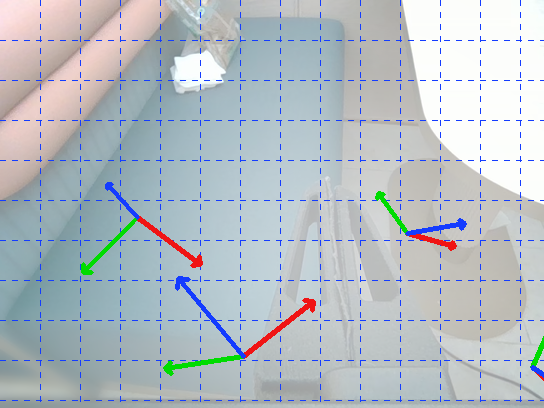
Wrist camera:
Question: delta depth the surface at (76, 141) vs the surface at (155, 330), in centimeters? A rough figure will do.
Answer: 17

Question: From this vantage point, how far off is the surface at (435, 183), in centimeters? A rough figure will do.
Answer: 136

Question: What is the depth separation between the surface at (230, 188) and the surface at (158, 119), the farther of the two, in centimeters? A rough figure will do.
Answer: 19

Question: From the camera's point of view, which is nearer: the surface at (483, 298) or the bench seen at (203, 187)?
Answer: bench seen at (203, 187)

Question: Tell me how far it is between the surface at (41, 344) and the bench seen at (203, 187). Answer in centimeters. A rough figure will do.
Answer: 42

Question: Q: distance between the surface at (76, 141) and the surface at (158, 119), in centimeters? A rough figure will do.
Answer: 24

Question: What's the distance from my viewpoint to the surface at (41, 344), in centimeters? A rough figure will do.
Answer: 71

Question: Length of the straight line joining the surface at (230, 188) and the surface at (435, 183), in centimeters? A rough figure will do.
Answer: 91

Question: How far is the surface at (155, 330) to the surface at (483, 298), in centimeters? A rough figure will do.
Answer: 93

